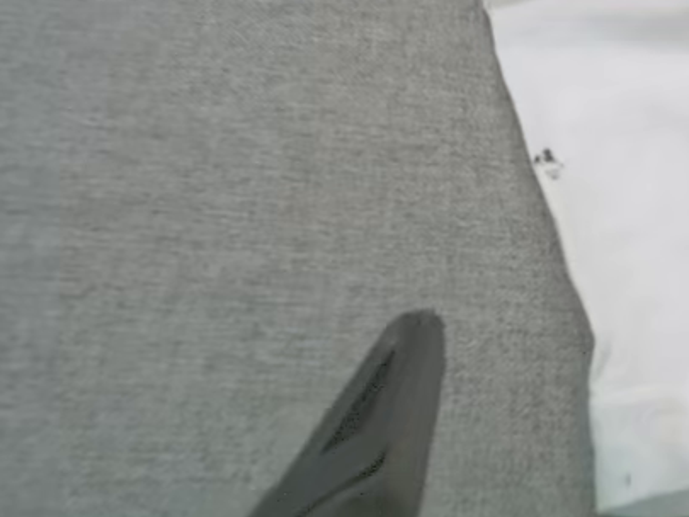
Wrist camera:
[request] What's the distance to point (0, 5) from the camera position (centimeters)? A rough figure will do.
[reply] 19 cm
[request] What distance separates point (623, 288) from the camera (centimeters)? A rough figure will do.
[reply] 14 cm
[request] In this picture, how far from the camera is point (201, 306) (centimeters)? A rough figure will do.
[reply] 15 cm
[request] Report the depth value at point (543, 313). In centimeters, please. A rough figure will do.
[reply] 14 cm
